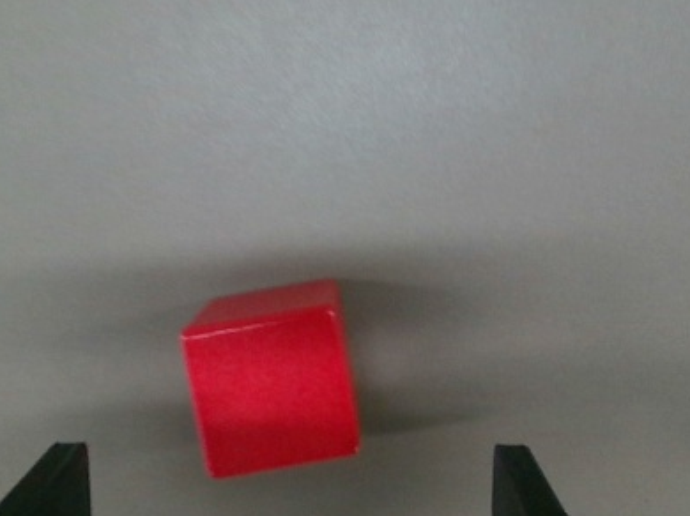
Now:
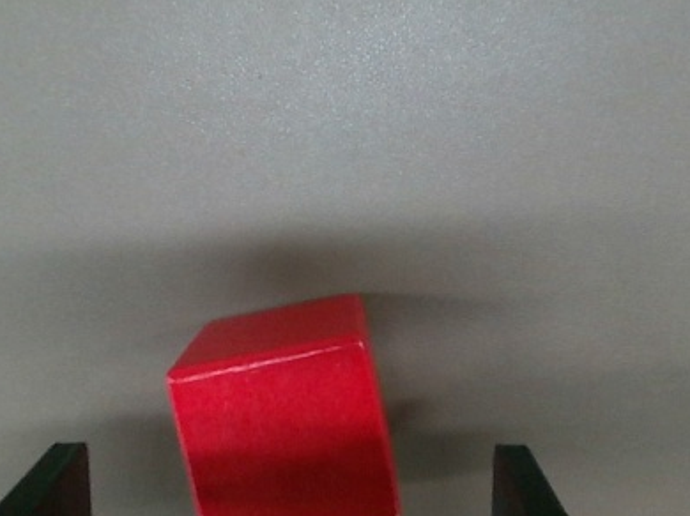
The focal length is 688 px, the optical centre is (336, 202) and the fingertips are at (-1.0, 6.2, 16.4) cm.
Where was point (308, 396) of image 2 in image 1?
[290, 351]
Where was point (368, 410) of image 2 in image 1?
[337, 363]
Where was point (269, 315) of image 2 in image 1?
[262, 292]
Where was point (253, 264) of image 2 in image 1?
[252, 256]
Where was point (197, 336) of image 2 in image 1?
[203, 307]
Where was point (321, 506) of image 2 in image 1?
[298, 438]
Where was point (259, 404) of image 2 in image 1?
[251, 357]
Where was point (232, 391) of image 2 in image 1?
[231, 347]
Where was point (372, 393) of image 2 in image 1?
[340, 349]
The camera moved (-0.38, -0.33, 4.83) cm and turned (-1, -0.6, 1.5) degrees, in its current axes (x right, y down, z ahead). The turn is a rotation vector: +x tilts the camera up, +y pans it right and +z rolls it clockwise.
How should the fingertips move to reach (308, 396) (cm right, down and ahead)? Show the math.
Match in image 1: (290, 351)
Lens distortion: small
With the camera's turn undone = (290, 351) rotated by (1, 0.6, -1.5) degrees = (301, 339)
Shift in y = 339 - 396 = -57 px
Pixels from centre = 339 - 202 = 137 px
Depth = (focal length * move down - pixels from centre * move ahead) / shift = (688 * (-0.33) - 137 * 4.83) / (-57) = (-227.04 - 661.71) / (-57) = -888.75 / (-57) = 15.6 cm
Right of the camera = (x - centre x) * depth / focal length = (308 - 336) * 15.6 / 688 = -0.6 cm
Down from the camera = (y - centre y) * depth / focal length = (396 - 202) * 15.6 / 688 = 4.4 cm
From the fingertips = (right, down, depth) - fingertips = (-0.6, 4.4, 15.6) - (-1.0, 6.2, 16.4) = (0.4, -1.8, -0.8) cm
Is that point where the fingertips would close? no
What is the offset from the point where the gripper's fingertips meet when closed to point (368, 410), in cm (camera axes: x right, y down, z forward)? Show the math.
Match in image 1: (337, 363)
Lens distortion: small
With the camera's turn undone = (337, 363) rotated by (1, 0.6, -1.5) degrees = (348, 350)
Shift in y = 350 - 410 = -60 px
Pixels from centre = 350 - 202 = 148 px
Depth = (focal length * move down - pixels from centre * move ahead) / shift = (688 * (-0.33) - 148 * 4.83) / (-60) = (-227.04 - 714.84) / (-60) = -941.88 / (-60) = 15.7 cm
Right of the camera = (x - centre x) * depth / focal length = (368 - 336) * 15.7 / 688 = 0.7 cm
Down from the camera = (y - centre y) * depth / focal length = (410 - 202) * 15.7 / 688 = 4.7 cm
From the fingertips = (right, down, depth) - fingertips = (0.7, 4.7, 15.7) - (-1.0, 6.2, 16.4) = (1.7, -1.5, -0.7) cm
Is that point where the fingertips would close? maybe
